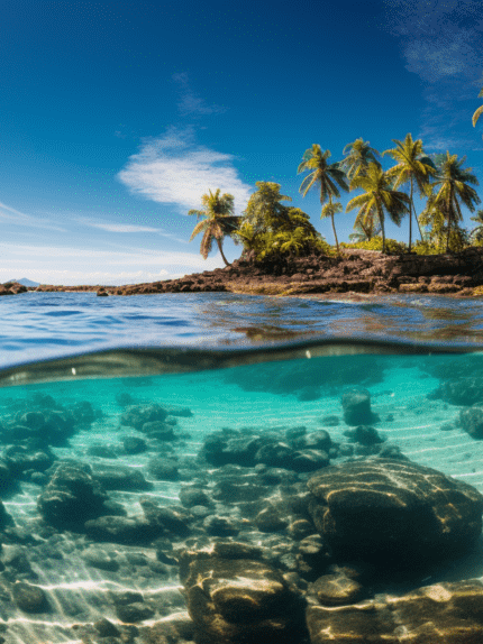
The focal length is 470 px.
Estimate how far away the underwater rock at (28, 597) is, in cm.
398.4
